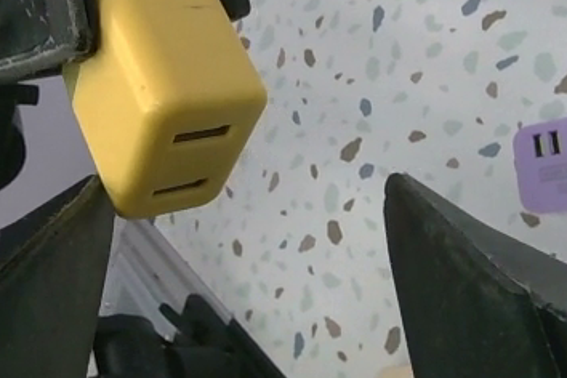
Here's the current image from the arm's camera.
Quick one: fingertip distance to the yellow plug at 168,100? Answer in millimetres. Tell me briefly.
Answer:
I estimate 46 millimetres.
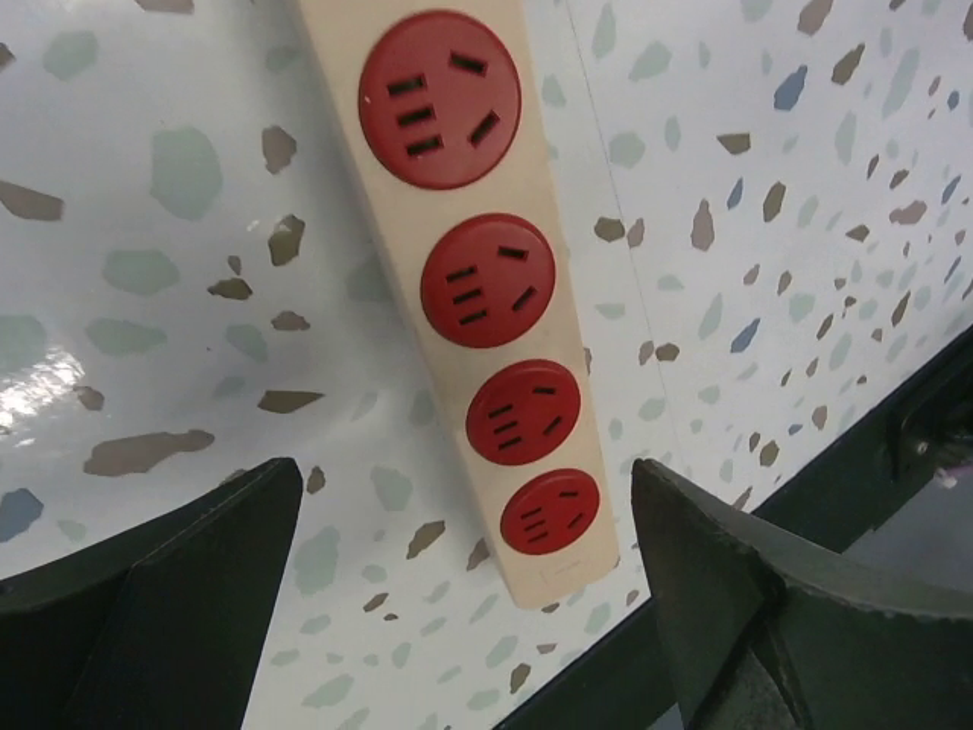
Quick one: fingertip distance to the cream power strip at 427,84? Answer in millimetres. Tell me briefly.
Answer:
I estimate 88 millimetres.
